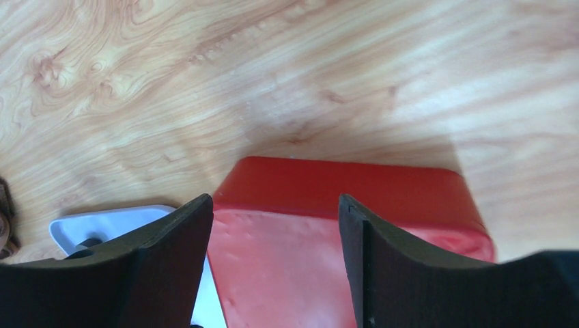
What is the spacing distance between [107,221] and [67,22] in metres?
0.215

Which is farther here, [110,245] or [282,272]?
[282,272]

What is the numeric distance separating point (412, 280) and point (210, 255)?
178 mm

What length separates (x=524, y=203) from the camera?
20.5cm

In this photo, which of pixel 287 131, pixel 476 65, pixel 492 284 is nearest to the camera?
pixel 492 284

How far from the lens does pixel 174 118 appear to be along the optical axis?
243 mm

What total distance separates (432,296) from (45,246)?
0.525 metres

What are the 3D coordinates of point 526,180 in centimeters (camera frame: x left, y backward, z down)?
(-16.2, -19.6, 1.2)

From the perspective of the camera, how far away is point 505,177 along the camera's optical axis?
199 millimetres

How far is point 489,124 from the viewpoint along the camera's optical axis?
184 mm

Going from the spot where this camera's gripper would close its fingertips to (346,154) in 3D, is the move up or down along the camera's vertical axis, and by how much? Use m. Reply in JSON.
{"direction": "up", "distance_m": 0.025}

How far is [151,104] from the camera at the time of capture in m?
0.242

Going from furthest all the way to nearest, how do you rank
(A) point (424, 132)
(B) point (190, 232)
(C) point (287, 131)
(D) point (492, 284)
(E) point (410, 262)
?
(C) point (287, 131) → (A) point (424, 132) → (B) point (190, 232) → (E) point (410, 262) → (D) point (492, 284)

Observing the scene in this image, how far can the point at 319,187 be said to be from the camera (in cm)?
19.9

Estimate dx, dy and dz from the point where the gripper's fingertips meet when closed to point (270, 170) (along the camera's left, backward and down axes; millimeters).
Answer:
(7, -73, -14)

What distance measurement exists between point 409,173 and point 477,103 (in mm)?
60

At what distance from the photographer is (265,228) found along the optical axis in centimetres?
18.8

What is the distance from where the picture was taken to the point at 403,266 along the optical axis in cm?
6.6

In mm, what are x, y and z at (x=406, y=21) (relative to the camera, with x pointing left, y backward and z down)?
(-69, -167, -81)

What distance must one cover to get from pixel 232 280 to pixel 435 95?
193 millimetres

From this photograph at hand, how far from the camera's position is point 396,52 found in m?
0.177

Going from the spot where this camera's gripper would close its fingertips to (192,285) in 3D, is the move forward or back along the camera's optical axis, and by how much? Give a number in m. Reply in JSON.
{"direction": "back", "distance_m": 0.032}

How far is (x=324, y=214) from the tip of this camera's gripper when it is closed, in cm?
4.0

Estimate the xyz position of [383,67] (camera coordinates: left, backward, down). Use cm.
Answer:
(-6.0, -18.3, -5.9)

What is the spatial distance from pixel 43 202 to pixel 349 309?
38.1 centimetres

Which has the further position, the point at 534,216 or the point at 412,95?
the point at 534,216

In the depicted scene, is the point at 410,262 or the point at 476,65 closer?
the point at 410,262
